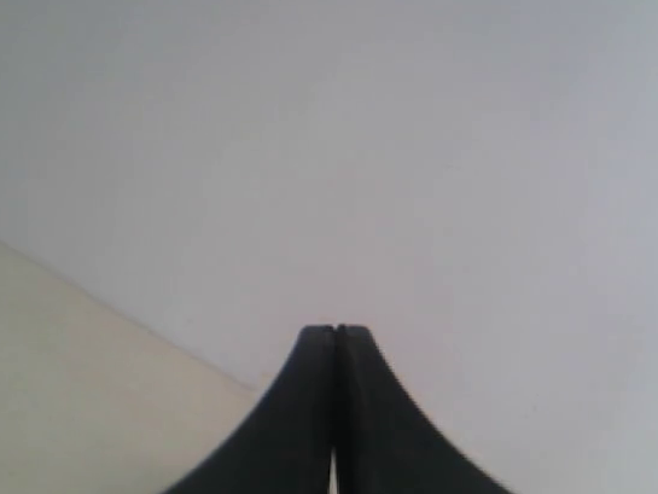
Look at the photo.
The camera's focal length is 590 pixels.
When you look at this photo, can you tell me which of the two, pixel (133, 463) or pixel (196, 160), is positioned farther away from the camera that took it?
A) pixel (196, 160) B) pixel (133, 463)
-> A) pixel (196, 160)
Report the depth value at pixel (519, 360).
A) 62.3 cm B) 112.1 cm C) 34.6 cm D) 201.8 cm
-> A) 62.3 cm
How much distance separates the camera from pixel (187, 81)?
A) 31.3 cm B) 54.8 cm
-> B) 54.8 cm
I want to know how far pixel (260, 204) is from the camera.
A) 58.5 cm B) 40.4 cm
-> A) 58.5 cm
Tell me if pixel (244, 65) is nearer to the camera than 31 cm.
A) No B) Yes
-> A) No
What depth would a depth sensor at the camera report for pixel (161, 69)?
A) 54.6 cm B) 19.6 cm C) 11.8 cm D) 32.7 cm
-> A) 54.6 cm
